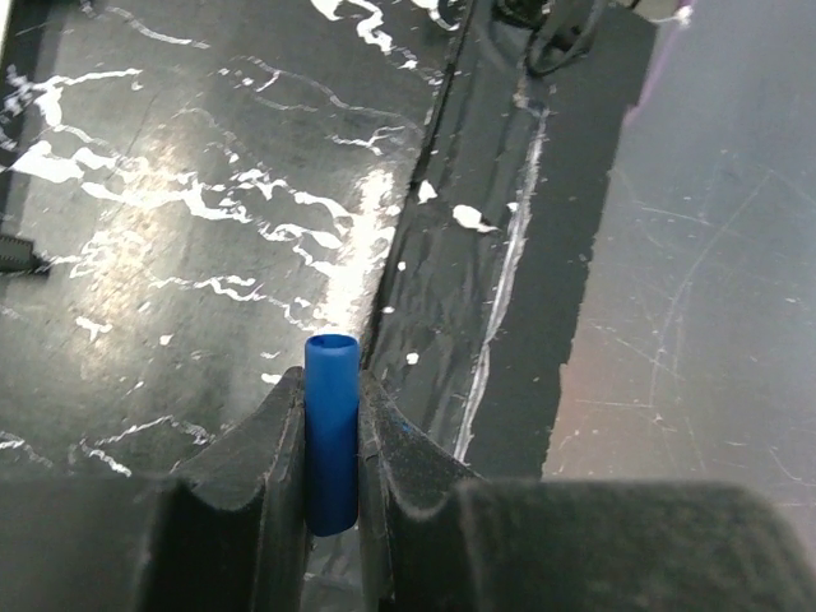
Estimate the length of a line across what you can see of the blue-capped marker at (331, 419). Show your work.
Physical span ≈ 4.2 cm
Endpoints: (331, 334), (331, 534)
Span in pixels = 534 - 334 = 200 px
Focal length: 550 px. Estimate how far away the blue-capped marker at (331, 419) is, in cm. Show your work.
Distance = focal length * physical span / span in pixels = 550 * 4.2 / 200 = 11.6 cm
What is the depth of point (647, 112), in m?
0.362
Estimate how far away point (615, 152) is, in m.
0.353
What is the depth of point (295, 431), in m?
0.098
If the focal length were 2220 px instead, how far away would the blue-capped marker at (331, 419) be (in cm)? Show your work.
Distance = focal length * physical span / span in pixels = 2220 * 4.2 / 200 = 46.6 cm
